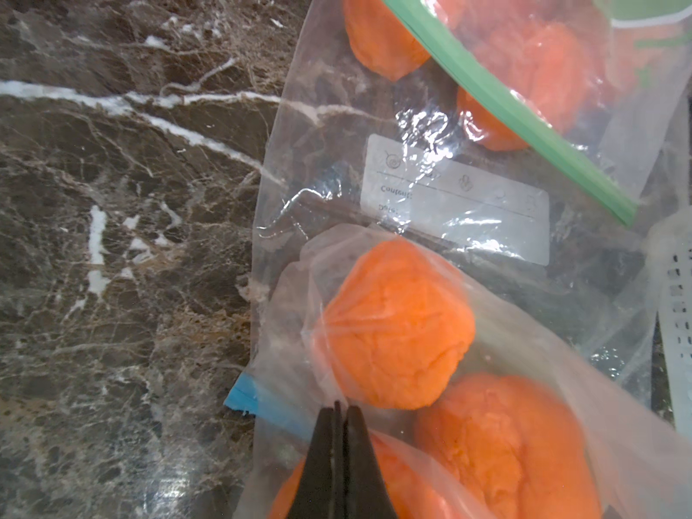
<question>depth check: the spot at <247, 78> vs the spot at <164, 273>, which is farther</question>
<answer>the spot at <247, 78></answer>
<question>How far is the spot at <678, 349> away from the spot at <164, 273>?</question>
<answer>0.348 m</answer>
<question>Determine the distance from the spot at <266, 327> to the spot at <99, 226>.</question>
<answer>0.089 m</answer>
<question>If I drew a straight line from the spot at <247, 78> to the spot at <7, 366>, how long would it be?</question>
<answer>0.169 m</answer>
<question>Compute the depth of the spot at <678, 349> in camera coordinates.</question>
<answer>0.222 m</answer>
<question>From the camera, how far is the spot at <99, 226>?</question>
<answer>0.133 m</answer>
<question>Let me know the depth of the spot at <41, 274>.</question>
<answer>0.124 m</answer>
